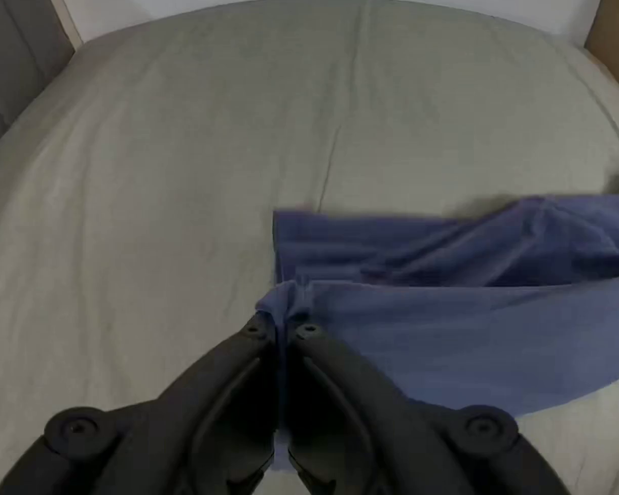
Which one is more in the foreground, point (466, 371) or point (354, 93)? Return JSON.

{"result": "point (466, 371)"}

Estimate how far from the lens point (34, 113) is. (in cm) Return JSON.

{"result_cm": 31.6}

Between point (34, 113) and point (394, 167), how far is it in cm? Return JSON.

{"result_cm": 59.7}

